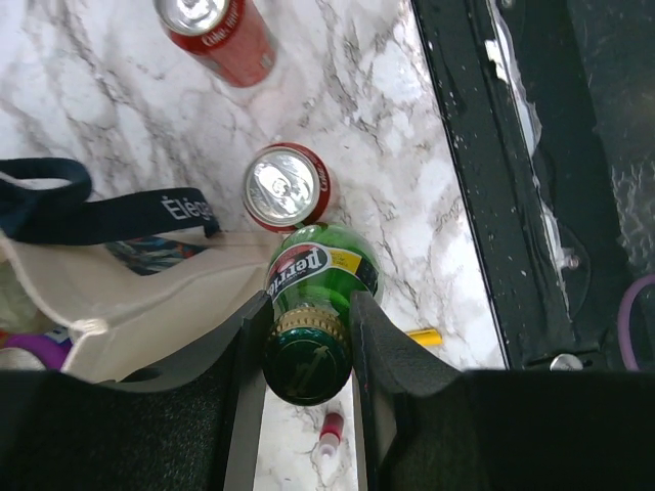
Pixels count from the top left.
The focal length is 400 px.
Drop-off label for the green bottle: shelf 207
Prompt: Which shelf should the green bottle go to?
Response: The green bottle should go to shelf 207.

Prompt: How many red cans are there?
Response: There are two red cans.

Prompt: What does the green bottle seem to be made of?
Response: Glass

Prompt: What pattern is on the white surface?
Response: Marble

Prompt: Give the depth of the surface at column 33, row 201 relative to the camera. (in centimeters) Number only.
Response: 17.1

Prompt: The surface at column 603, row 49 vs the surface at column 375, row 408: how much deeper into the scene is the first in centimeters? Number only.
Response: 26.0

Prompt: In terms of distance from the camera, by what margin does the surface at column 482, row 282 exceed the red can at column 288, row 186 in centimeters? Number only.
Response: 10.5

